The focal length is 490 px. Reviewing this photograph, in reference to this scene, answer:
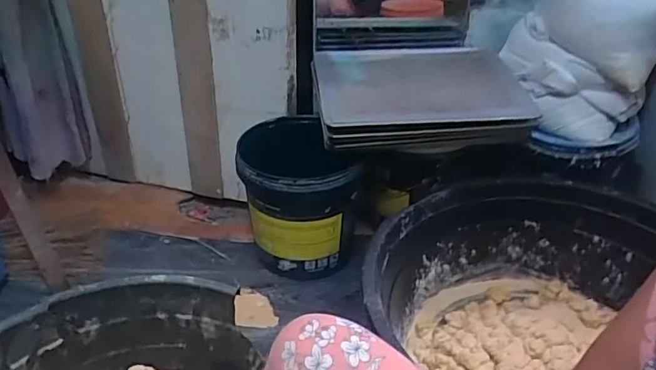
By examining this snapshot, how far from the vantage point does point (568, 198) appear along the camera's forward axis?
3.613 ft

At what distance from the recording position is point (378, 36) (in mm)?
1229

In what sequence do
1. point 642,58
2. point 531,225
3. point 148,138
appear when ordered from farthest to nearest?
point 148,138 > point 531,225 > point 642,58

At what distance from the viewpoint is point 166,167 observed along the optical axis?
1.510m

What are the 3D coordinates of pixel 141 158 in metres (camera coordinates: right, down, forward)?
(-0.573, -0.080, 1.519)

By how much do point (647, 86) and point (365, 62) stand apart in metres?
0.625

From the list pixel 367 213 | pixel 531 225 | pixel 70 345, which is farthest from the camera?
pixel 367 213

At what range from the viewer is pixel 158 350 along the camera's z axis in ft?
3.183

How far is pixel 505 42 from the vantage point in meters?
1.191

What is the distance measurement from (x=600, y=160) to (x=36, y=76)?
4.886ft

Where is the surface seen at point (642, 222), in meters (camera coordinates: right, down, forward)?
(0.670, 0.081, 1.051)

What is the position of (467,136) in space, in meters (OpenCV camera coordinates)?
(0.297, -0.103, 1.048)

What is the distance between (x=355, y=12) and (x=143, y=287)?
1112 millimetres

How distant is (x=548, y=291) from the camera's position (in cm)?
115.5

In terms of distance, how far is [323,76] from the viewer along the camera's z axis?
40.86 inches

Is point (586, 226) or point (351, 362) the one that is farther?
point (586, 226)

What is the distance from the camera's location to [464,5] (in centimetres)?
189.0

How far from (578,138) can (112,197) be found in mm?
1317

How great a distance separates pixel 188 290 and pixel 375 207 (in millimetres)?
540

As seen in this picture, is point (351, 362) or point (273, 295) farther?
point (273, 295)

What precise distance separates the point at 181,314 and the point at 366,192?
1.661ft

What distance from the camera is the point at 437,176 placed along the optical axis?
118.5 cm

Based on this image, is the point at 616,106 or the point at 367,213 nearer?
the point at 616,106
